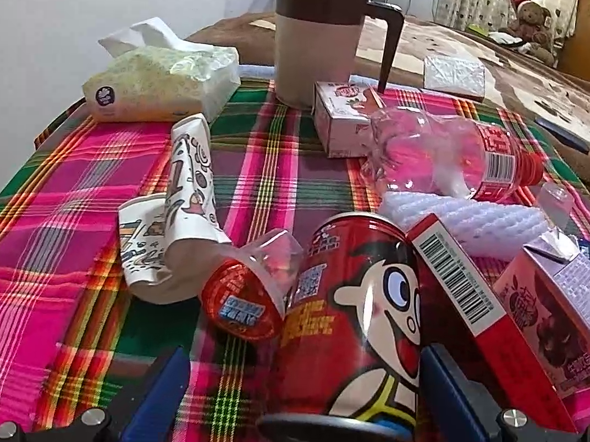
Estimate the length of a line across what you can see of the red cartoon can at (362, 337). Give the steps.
Physical size ≈ 4.4 cm
Opposite edges: (285, 318), (419, 352)
Size in the image = √((419 - 285)² + (352 - 318)²) = 138 px
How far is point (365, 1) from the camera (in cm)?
22.9
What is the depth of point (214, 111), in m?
0.27
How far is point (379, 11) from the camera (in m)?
0.24
